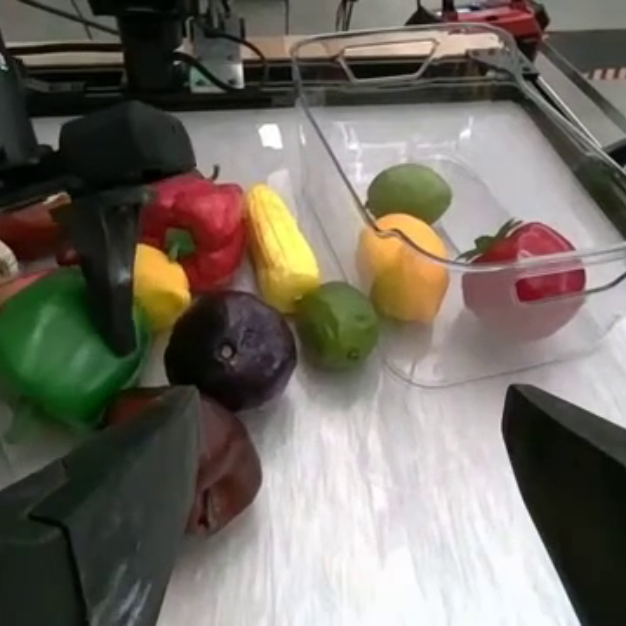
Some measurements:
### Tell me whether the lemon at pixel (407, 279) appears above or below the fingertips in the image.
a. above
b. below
a. above

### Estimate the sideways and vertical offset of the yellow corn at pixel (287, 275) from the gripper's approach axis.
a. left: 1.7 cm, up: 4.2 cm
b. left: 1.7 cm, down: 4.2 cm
b. left: 1.7 cm, down: 4.2 cm

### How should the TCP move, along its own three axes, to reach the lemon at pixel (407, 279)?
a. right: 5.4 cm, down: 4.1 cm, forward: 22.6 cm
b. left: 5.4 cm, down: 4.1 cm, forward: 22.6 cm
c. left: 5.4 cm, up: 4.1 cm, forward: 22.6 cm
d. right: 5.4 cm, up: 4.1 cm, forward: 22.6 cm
a. right: 5.4 cm, down: 4.1 cm, forward: 22.6 cm

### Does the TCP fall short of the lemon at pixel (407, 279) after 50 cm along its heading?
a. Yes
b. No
b. No

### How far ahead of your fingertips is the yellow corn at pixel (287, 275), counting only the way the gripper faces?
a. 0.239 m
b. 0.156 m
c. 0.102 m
a. 0.239 m

